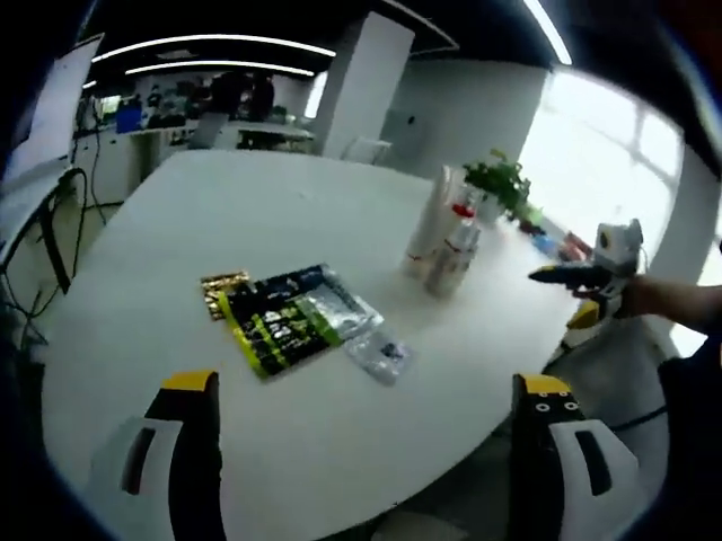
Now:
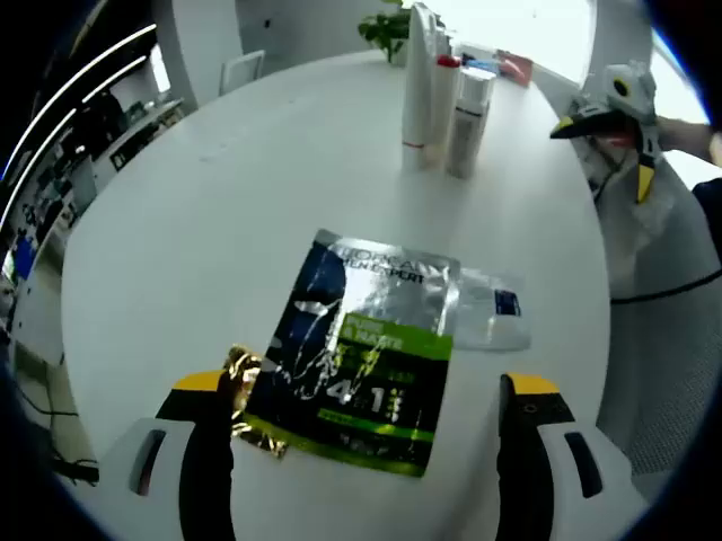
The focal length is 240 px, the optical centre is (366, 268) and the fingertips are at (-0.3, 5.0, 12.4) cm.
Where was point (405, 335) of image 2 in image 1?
[322, 323]
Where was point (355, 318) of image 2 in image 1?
[307, 301]
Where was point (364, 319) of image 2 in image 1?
[311, 305]
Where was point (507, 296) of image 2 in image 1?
[391, 347]
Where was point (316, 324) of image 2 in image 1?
[289, 292]
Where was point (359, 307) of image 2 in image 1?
[313, 299]
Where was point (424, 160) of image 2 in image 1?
[416, 271]
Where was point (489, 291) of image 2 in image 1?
[386, 341]
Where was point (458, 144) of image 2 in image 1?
[437, 267]
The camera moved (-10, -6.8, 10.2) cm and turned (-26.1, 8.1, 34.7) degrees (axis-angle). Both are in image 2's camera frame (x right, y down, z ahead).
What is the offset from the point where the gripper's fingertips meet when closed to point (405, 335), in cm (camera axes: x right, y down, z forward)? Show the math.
In image 1: (322, 323)
Lens distortion: small
Without the rotation = (322, 323) rotated by (26.1, -8.1, -34.7) degrees = (296, 244)
Shift in x = 296 - 405 = -109 px
Pixels from centre = 296 - 366 = -70 px
Depth = (focal length * move right - pixels from centre * move ahead) / shift = (240 * (-10) - (-70) * 10.2) / (-109) = (-2400 - (-714)) / (-109) = -1686 / (-109) = 15.5 cm
Right of the camera: about 2.6 cm
Down from the camera: about 4.5 cm
From the fingertips = (right, down, depth) - fingertips = (2.6, 4.5, 15.5) - (-0.3, 5.0, 12.4) = (2.9, -0.5, 3.1) cm
Is that point where the fingertips would close? no
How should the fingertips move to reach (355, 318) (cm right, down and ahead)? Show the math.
In image 1: (307, 301)
Lens distortion: small
Without the rotation = (307, 301) rotated by (26.1, -8.1, -34.7) degrees = (268, 236)
Shift in x = 268 - 355 = -87 px
Pixels from centre = 268 - 366 = -98 px
Depth = (focal length * move right - pixels from centre * move ahead) / shift = (240 * (-10) - (-98) * 10.2) / (-87) = (-2400 - (-999.6)) / (-87) = -1400.4 / (-87) = 16.1 cm
Right of the camera = (x - centre x) * depth / focal length = (355 - 366) * 16.1 / 240 = -0.7 cm
Down from the camera = (y - centre y) * depth / focal length = (318 - 268) * 16.1 / 240 = 3.4 cm
From the fingertips = (right, down, depth) - fingertips = (-0.7, 3.4, 16.1) - (-0.3, 5.0, 12.4) = (-0.4, -1.6, 3.7) cm
Is that point where the fingertips would close? no
